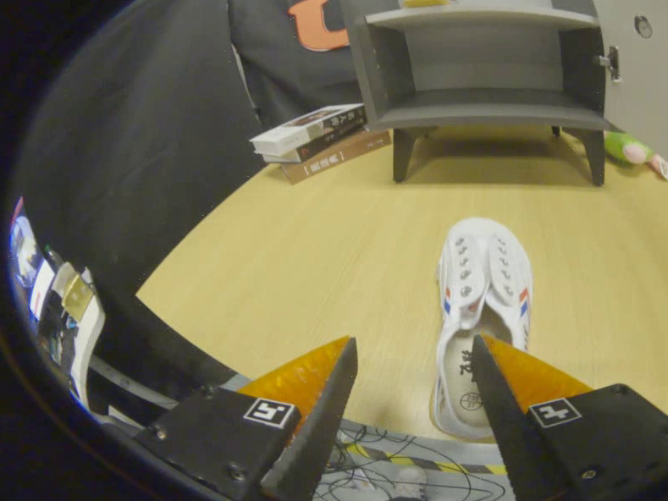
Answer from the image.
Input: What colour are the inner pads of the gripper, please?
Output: Orange
Input: Which sits in front relative to the camera, the spot at pixel (279,317) or the dark grey shoe cabinet near (487,61)?
Output: The spot at pixel (279,317)
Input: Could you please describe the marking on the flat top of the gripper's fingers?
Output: Each finger has a small black-and-white square marker on it.
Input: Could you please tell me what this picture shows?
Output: A two-fingered gripper is reaching over a pale wooden surface towards a white shoe, with a small open grey cabinet and a stack of books behind it.
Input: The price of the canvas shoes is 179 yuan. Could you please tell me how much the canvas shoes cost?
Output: The canvas shoes cost 179 yuan.
